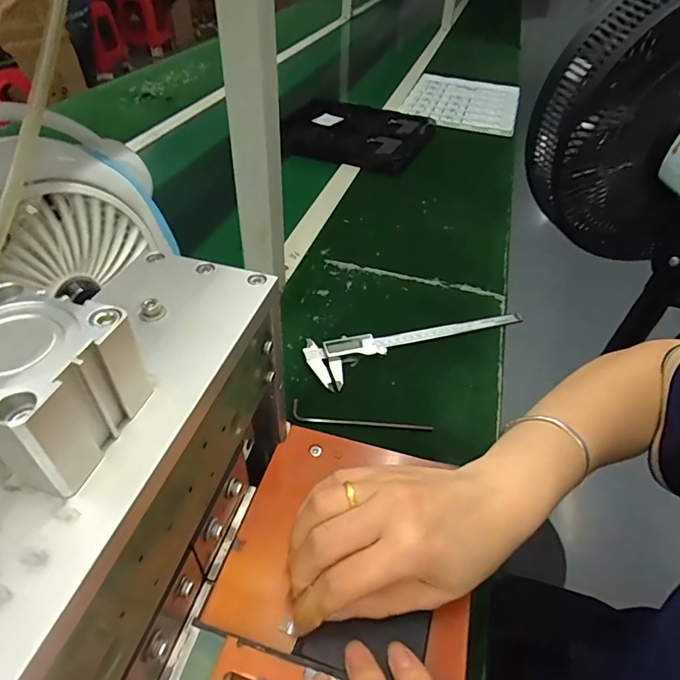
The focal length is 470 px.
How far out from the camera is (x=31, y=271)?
0.346 m

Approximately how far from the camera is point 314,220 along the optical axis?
780 mm

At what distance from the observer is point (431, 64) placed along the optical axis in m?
2.191

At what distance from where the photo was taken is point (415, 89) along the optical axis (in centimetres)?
133.8

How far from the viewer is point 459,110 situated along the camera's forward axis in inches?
47.50

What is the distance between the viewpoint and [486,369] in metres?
0.548

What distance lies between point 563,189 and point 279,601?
1.813 ft

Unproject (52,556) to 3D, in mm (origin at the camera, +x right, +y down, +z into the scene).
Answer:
(-87, 66, 141)

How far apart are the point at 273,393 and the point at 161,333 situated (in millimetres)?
101

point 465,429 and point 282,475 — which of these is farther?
point 465,429

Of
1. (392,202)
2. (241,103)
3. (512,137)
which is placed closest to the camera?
(241,103)

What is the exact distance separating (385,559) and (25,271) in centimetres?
32.1

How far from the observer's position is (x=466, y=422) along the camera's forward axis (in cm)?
48.8

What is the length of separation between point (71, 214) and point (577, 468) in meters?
0.407

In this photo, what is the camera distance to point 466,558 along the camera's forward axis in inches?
9.31

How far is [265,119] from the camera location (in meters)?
0.466

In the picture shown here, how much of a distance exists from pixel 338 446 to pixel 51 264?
259 millimetres

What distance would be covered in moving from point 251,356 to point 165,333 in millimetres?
53

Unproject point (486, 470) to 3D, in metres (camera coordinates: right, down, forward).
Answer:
(0.088, 0.079, 0.281)

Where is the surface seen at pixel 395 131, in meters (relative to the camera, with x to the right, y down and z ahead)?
(0.118, -0.445, 0.993)

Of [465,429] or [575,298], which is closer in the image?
[465,429]

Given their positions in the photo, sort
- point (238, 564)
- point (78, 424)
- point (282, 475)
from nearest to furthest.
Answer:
point (78, 424) → point (238, 564) → point (282, 475)

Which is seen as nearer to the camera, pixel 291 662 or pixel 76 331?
pixel 76 331
